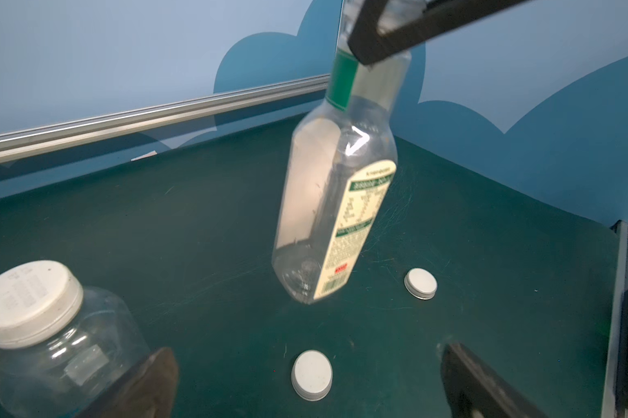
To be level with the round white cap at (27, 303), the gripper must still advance 3.0 centimetres.
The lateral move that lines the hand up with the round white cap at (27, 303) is 13.1 centimetres left.
